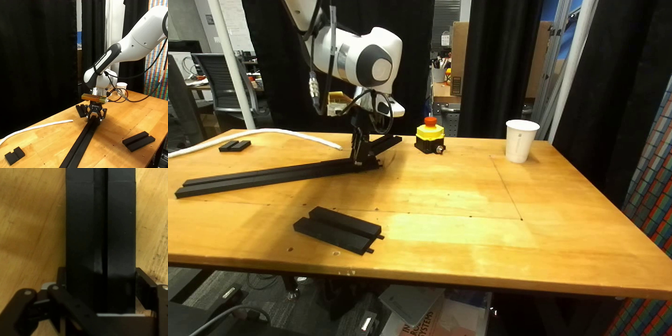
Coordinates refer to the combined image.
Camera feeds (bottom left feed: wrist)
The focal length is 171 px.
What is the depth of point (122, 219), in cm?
14.5
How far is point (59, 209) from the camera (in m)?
0.17
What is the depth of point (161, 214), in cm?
17.1
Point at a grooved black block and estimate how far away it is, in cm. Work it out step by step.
Position in the image: (121, 237)
Endpoints: (66, 240), (135, 240)
Apparent span = 135 - 66 = 69 px
Actual span ≈ 5.9 cm
Distance from the camera = focal length * actual span / apparent span = 171 * 5.9 / 69 = 14.6 cm
